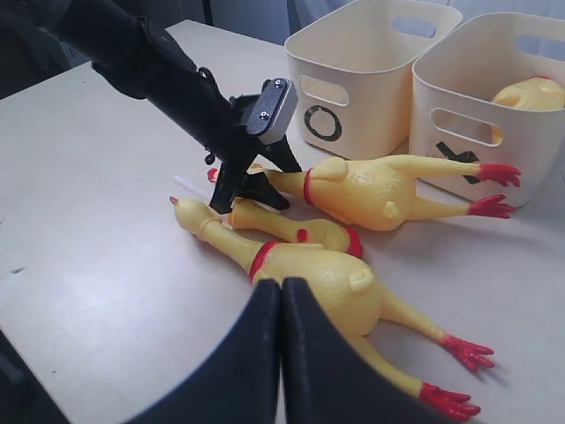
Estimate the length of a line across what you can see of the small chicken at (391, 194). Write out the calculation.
Physical size ≈ 8.0 cm
Edge pixels: (390, 156), (393, 229)
Size in the image = √((393 − 390)² + (229 − 156)²) = 73 px
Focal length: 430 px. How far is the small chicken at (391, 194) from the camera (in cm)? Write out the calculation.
Distance from the camera = focal length × physical size ÷ size in the image = 430 × 8.0 ÷ 73 = 47.1 cm
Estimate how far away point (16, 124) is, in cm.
79.7
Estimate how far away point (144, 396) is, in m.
0.39
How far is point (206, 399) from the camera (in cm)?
6.5
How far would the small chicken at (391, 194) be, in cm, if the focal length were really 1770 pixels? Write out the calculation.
Distance from the camera = focal length × physical size ÷ size in the image = 1770 × 8.0 ÷ 73 = 194.0 cm
